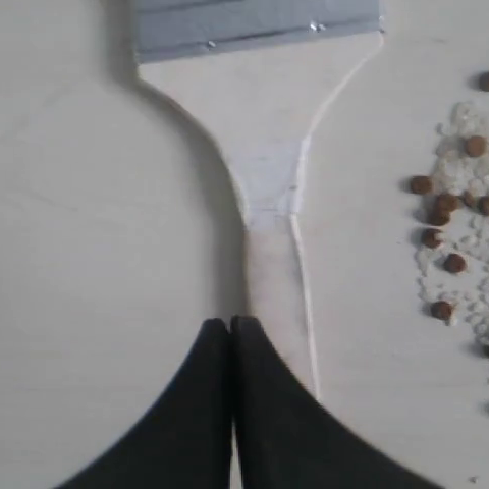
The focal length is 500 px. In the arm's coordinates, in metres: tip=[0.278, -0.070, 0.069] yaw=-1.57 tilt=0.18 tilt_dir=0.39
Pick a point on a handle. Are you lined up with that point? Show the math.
Handle: pixel (278, 294)
Spot straight below the gripper: (241, 263)
Gap right in the image ≈ 0.015 m
Gap up in the image ≈ -0.012 m
Image right, in the arm's axes = (cos(yaw), sin(yaw)) = (cos(-1.57), sin(-1.57)) = (0.001, -1.000)
Image up, in the arm's axes = (-sin(yaw), cos(yaw)) = (1.000, 0.001)
Move = gap right × image right + gap up × image up = 0.015 × (0.001, -1.000) + (-0.012) × (1.000, 0.001) = (-0.012, -0.015) m
New position = tip + move = (0.278, -0.070) + (-0.012, -0.015) = (0.266, -0.085) m
Distance to move = √((-0.012)² + (-0.015)²) = 0.019 m
Lined up (within 0.02 m)? 0.019 < 0.02, so yes
